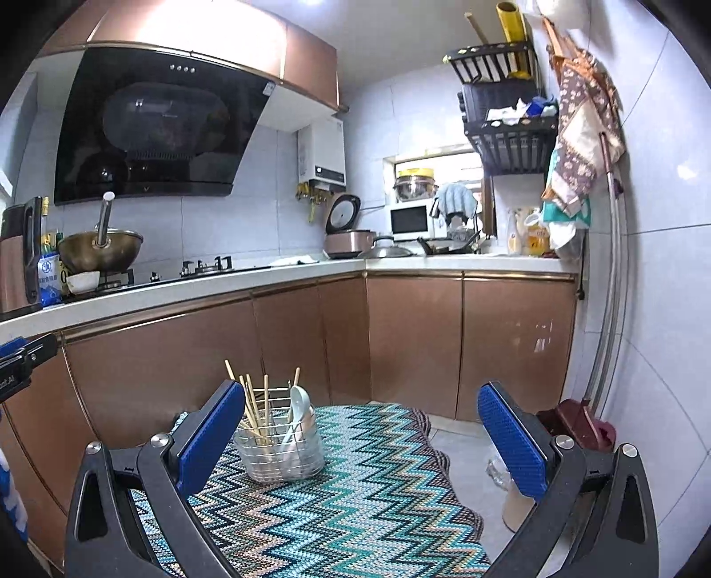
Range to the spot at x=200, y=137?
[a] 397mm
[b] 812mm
b
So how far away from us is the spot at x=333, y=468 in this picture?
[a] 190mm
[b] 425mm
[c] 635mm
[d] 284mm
b
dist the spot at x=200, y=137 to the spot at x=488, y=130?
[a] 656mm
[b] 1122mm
b
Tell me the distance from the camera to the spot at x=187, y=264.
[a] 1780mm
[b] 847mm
b
